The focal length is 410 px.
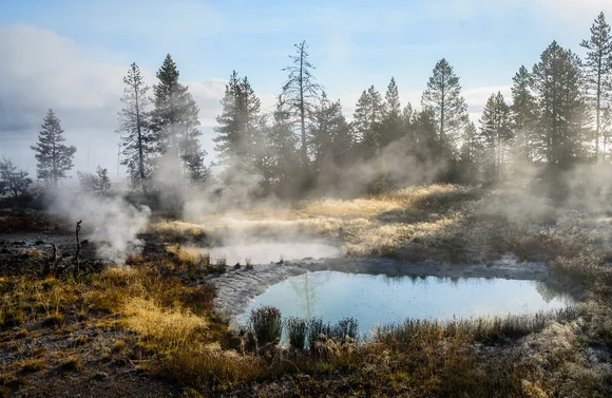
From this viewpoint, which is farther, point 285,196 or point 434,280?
point 285,196

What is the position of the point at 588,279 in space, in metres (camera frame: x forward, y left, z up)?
(14.80, -10.32, -2.93)

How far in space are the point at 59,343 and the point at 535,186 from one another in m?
37.8

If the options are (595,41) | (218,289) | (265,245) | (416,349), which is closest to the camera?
(416,349)

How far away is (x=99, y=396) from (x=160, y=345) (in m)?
2.12

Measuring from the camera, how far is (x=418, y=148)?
45987 millimetres

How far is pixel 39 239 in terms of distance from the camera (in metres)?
22.2

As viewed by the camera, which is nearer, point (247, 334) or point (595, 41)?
point (247, 334)

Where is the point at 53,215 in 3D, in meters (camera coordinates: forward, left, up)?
(30.67, 18.89, -1.26)

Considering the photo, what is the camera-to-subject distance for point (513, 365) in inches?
336

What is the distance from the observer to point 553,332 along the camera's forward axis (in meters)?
10.2

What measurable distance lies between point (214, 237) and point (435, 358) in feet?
54.4

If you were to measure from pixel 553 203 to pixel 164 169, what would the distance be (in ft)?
115

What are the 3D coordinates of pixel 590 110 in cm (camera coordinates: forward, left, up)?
(3967, -2789, 870)

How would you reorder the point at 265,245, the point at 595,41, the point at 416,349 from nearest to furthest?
the point at 416,349 → the point at 265,245 → the point at 595,41

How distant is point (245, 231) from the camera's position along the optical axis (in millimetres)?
24683

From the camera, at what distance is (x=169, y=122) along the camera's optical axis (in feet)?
136

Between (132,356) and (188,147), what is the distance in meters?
37.1

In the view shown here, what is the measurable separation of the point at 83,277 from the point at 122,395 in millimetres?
8213

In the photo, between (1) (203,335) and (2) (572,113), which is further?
(2) (572,113)

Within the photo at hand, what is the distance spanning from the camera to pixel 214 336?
11.1 m

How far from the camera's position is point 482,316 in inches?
488

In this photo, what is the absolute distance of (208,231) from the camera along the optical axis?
23672 mm
